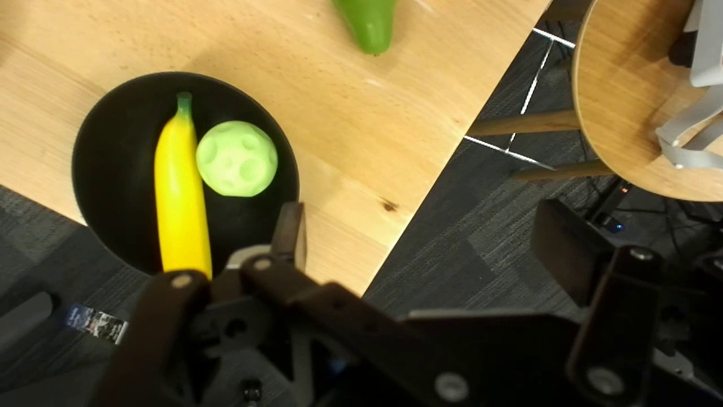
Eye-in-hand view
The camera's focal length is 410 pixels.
Give me the width of the green ball, please. Measure in mm. Just the number.
64
What's the straight distance from the green ball at (237,159) over to the yellow banana at (177,177) (mm)? Just the number.
61
